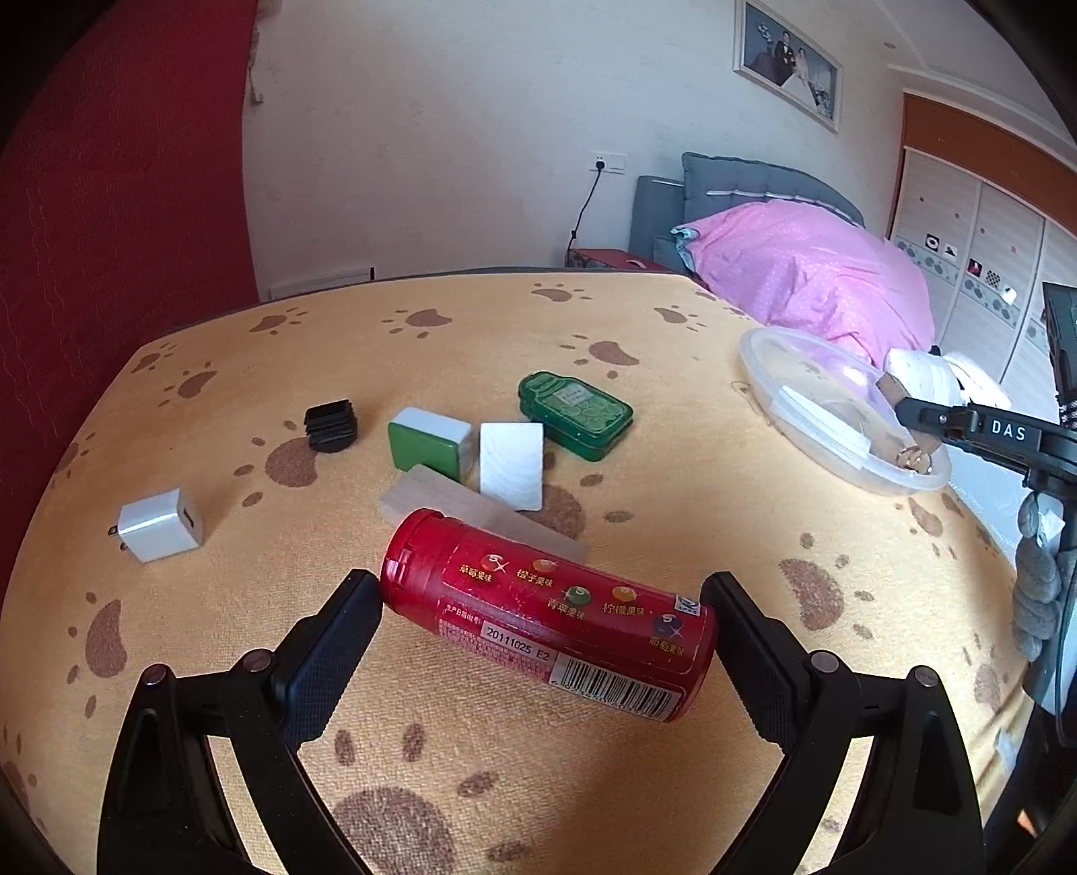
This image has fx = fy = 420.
Treating the image as a 2D array with row 0 at the bottom, is the red tube in a lower-numbered row than the black ribbed cap near <331, 424>? Format: JSON

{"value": "yes"}

Which has less clearance from the photo's bottom edge, the black ribbed cap near <331, 424> or the red tube? Format: JSON

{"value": "the red tube"}

If you cropped inward from the left edge of this photo, which would be cut off first, the white tile near <511, 464> or the black ribbed cap near <331, 424>? Format: JSON

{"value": "the black ribbed cap"}

In the camera's view, should the gripper head left or right to get from the black ribbed cap near <331, 424> to the white tile near <511, 464>? Format: JSON

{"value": "right"}

With two side-by-side cameras at this spot, which would have the smaller pixel offset between views: the black ribbed cap near <331, 424> or the red tube? Format: JSON

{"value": "the black ribbed cap"}

